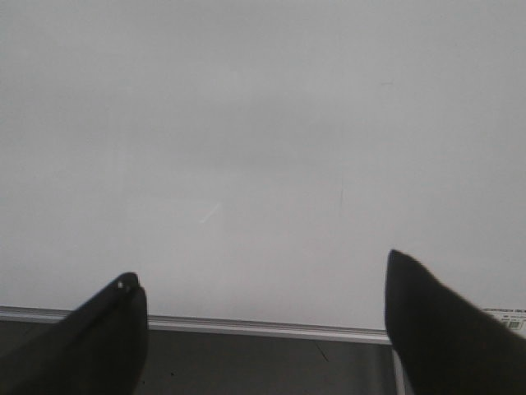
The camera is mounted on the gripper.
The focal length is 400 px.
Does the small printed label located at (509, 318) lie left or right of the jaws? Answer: Right, as far as I can tell.
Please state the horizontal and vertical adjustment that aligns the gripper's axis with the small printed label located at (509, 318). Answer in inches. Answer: Move the gripper 10 in right and 8 in down.
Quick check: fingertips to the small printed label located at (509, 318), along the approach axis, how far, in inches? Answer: 9 in forward.
